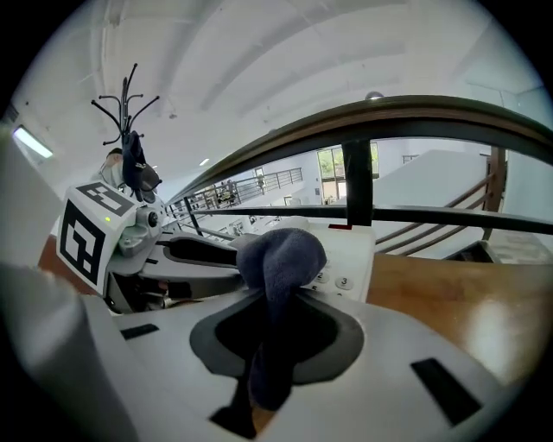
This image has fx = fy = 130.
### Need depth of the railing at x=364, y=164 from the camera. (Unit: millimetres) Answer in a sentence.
The railing at x=364, y=164 appears at a camera distance of 226 millimetres.

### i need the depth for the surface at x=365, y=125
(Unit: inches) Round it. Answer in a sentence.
Relative to the camera, the surface at x=365, y=125 sits at a depth of 7 inches.

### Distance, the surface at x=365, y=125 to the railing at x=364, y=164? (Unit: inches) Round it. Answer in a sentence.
The vector from the surface at x=365, y=125 to the railing at x=364, y=164 has a length of 3 inches.

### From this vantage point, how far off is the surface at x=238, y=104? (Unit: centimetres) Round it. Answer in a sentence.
The surface at x=238, y=104 lies at roughly 379 centimetres from the camera.

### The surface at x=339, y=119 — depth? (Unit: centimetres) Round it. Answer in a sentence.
The estimated depth of the surface at x=339, y=119 from the camera is 18 centimetres.

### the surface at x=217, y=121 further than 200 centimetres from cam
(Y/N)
Y.

